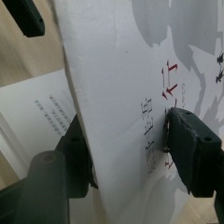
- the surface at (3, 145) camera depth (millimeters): 153
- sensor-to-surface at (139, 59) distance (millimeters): 76
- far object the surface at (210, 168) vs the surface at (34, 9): surface at (34, 9)
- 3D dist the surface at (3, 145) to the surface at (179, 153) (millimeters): 129
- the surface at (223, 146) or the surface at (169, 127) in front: surface at (169, 127)
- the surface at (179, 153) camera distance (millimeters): 88
